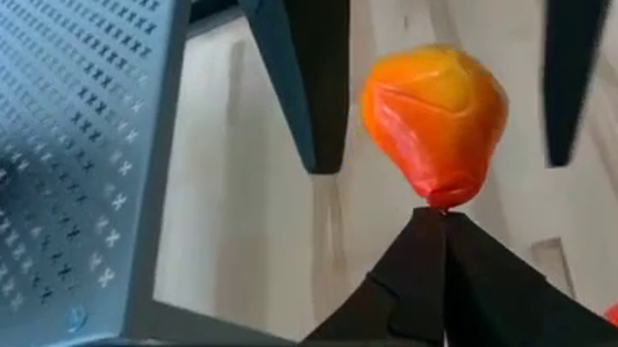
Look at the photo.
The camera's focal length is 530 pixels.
[request] which is nearer, point (18, 236) or point (166, 220)
1: point (166, 220)
2: point (18, 236)
[reply] 2
[request] i need the depth for point (141, 58)
1: 0.52 m
2: 1.02 m
3: 0.14 m
4: 0.27 m
[reply] 4
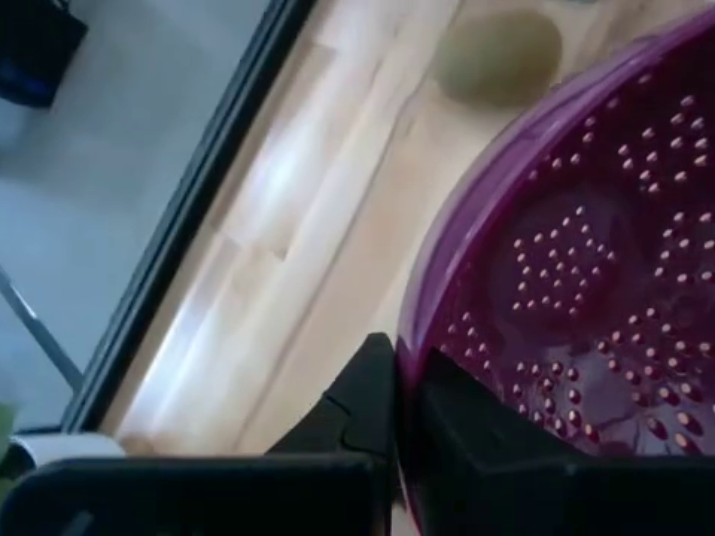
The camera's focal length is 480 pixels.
[request] which is nearer, point (632, 152) or point (480, 398)
1: point (632, 152)
2: point (480, 398)
[reply] 2
[request] i need the depth for point (55, 335)
1: 1.91 m
2: 9.53 m
3: 5.58 m
4: 3.26 m
[reply] 1
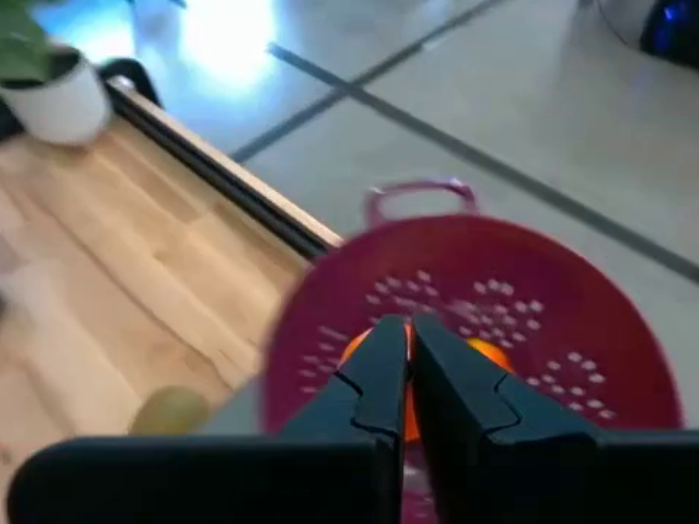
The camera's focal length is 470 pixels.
[request] which is nearer, point (28, 99) or point (353, 393)
1: point (353, 393)
2: point (28, 99)
[reply] 1
[request] i need the depth for point (670, 31)
1: 2.04 m
2: 3.27 m
3: 1.27 m
[reply] 1
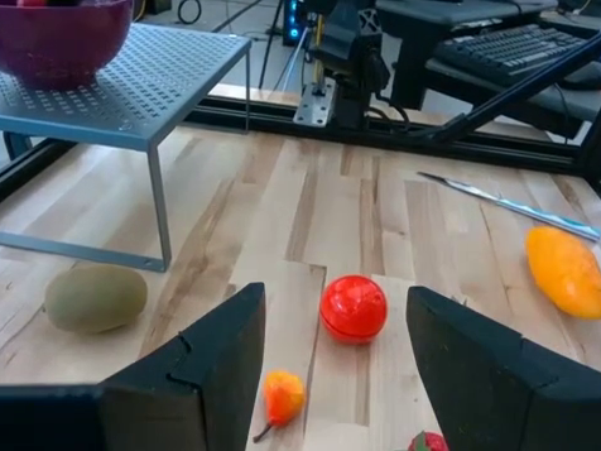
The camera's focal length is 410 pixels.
[request] which is nearer, point (326, 65) or point (578, 250)
1: point (326, 65)
2: point (578, 250)
[reply] 2
[request] i need the depth for point (395, 382)
1: 2.68 m
2: 1.31 m
3: 0.63 m
4: 0.31 m
[reply] 4
